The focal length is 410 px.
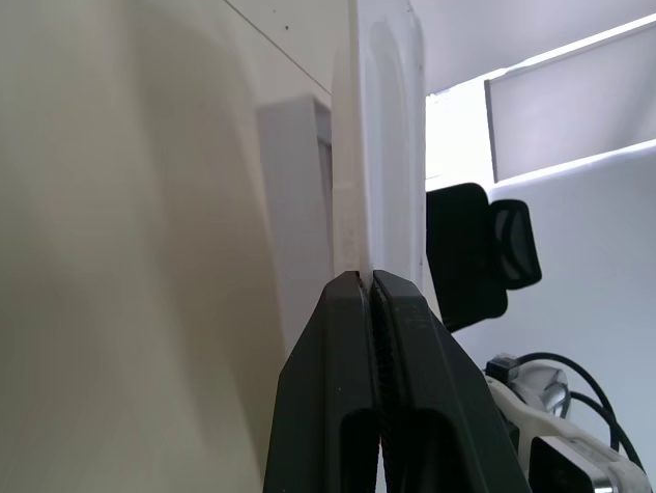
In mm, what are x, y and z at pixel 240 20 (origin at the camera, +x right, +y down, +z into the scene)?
(-55, -144, 258)

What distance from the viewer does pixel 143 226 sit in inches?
5.81

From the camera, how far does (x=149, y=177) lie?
0.518ft

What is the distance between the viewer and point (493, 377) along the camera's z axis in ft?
1.023

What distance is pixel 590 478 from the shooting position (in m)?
0.186

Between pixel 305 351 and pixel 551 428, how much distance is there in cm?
21.6

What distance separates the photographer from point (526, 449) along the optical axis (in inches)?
8.92

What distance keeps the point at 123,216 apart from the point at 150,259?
0.018m

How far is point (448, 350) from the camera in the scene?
0.067 m

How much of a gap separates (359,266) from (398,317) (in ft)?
0.074

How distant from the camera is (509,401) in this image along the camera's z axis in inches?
9.94

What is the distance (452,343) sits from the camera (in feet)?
0.227

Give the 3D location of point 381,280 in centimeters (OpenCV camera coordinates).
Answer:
(1.1, 0.7, 8.6)

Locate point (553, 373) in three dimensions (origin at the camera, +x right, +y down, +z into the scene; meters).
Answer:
(0.179, 0.101, 0.321)

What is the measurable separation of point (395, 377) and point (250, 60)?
24.9 centimetres

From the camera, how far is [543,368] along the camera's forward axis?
12.71 inches
